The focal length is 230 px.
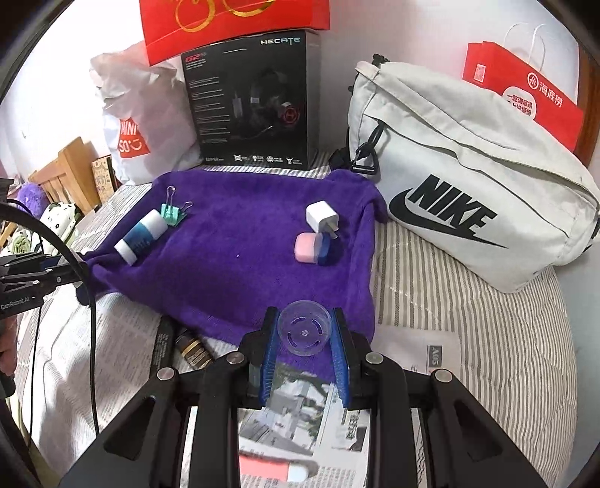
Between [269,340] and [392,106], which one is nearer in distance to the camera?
[269,340]

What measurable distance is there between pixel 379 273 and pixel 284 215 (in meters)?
0.137

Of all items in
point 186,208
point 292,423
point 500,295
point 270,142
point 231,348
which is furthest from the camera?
point 270,142

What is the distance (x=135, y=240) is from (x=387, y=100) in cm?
34.0

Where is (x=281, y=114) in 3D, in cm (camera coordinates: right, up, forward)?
(-3.5, 21.0, 29.9)

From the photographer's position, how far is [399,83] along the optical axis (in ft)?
0.584

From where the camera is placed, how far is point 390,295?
21.7 cm

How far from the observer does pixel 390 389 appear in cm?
6.0

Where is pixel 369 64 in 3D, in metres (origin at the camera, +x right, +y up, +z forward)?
(0.073, 0.216, 0.188)

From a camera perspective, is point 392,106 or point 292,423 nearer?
point 292,423

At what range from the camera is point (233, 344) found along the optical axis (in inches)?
6.94

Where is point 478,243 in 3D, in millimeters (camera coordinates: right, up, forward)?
(184, 12, 194)

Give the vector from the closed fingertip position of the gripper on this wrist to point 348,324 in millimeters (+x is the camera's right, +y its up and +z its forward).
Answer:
(31, -15, 34)

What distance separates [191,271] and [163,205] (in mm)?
132

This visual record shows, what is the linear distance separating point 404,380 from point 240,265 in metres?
0.205

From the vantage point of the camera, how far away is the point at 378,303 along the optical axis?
21.2 cm

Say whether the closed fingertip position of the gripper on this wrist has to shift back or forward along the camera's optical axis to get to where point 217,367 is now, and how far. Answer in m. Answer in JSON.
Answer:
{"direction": "back", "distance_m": 0.059}

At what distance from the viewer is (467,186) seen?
177 mm

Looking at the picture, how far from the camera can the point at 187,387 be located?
0.063 m

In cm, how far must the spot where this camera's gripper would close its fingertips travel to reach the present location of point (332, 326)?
2.3

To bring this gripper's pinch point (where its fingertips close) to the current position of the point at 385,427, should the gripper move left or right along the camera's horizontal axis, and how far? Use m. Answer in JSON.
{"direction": "right", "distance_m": 0.020}

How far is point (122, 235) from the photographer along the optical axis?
249mm

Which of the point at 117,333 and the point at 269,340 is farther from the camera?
the point at 117,333

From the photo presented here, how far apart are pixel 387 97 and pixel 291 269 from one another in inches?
8.54

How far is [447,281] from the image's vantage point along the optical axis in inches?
8.80

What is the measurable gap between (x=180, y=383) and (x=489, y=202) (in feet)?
0.863

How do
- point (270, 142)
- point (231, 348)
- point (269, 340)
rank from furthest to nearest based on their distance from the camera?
point (270, 142), point (231, 348), point (269, 340)
